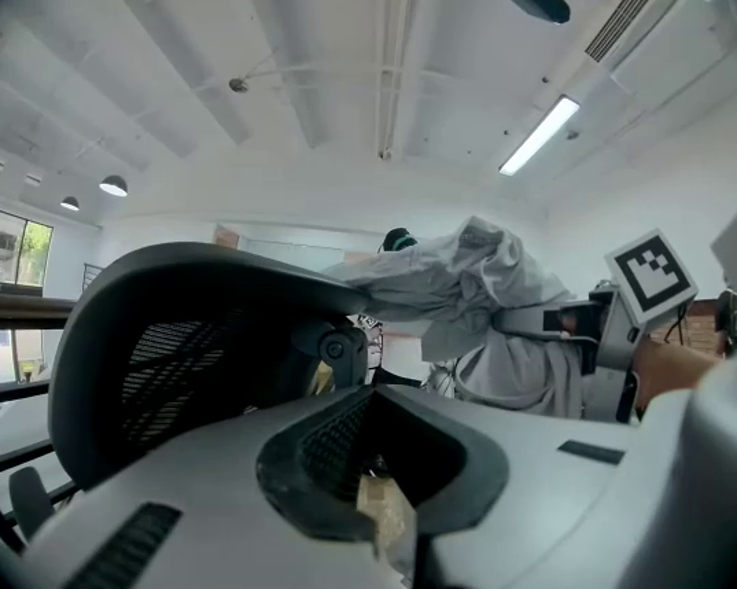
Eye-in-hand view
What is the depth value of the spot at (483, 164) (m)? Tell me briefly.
2.63 m or so.
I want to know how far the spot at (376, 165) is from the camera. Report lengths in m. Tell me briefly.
The depth is 2.94 m.
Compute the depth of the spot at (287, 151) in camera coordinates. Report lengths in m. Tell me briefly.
That's 3.01 m.
